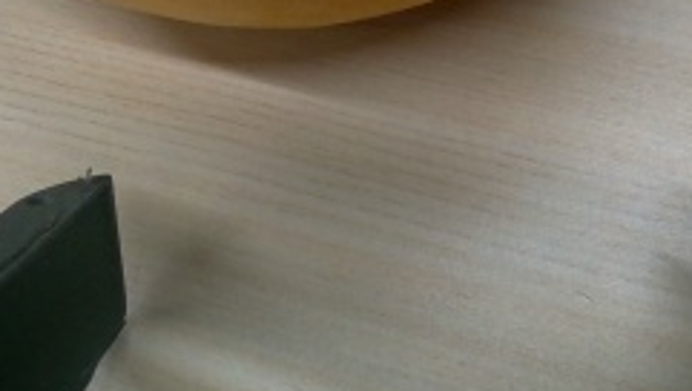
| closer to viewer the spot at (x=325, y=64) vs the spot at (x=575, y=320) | the spot at (x=575, y=320) |
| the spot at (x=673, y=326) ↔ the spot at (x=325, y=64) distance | 76 mm |
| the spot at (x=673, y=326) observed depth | 98 mm |
